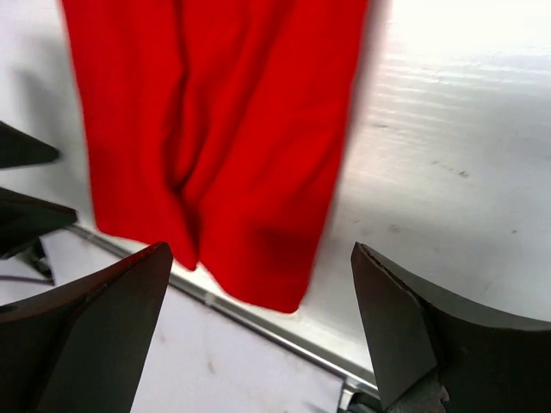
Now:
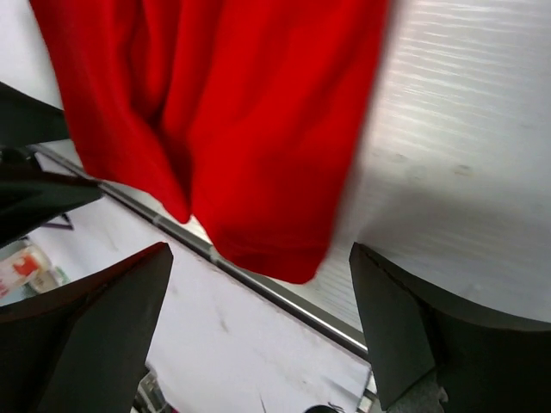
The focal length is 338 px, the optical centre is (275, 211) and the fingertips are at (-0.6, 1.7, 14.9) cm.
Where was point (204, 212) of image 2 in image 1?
[210, 258]
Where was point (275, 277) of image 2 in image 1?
[267, 307]
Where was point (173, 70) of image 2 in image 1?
[201, 159]
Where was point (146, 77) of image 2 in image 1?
[177, 161]
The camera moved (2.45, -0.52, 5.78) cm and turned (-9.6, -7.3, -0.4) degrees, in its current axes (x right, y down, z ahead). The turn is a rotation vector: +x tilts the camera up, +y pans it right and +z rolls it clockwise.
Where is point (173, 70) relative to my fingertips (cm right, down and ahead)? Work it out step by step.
Match in image 1: (201, 159)
Lens distortion: small
Without the rotation = (201, 159) rotated by (9.6, 7.3, 0.4) degrees = (244, 100)
Shift in x = 244 − 173 = 71 px
Pixels from centre = 244 − 275 = -31 px
Depth = (focal length × move right − pixels from centre × move ahead) / shift = (338 × 2.45 − (-31) × 5.78) / 71 = (828.1 − (-179.18)) / 71 = 1007.28 / 71 = 14.2 cm
Right of the camera = (x − centre x) × depth / focal length = (173 − 275) × 14.2 / 338 = -4.3 cm
Down from the camera = (y − centre y) × depth / focal length = (70 − 211) × 14.2 / 338 = -5.9 cm
Offset = (right, down, depth) − fingertips = (-4.3, -5.9, 14.2) − (-0.6, 1.7, 14.9) = (-3.7, -7.6, -0.7) cm
Between the fingers? no
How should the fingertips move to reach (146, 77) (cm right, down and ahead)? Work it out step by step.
Match in image 1: (177, 161)
Lens distortion: small
Without the rotation = (177, 161) rotated by (9.6, 7.3, 0.4) degrees = (220, 103)
Shift in x = 220 − 146 = 74 px
Pixels from centre = 220 − 275 = -55 px
Depth = (focal length × move right − pixels from centre × move ahead) / shift = (338 × 2.45 − (-55) × 5.78) / 74 = (828.1 − (-317.9)) / 74 = 1146 / 74 = 15.5 cm
Right of the camera = (x − centre x) × depth / focal length = (146 − 275) × 15.5 / 338 = -5.9 cm
Down from the camera = (y − centre y) × depth / focal length = (77 − 211) × 15.5 / 338 = -6.1 cm
Offset = (right, down, depth) − fingertips = (-5.9, -6.1, 15.5) − (-0.6, 1.7, 14.9) = (-5.3, -7.8, 0.6) cm
Between the fingers? no
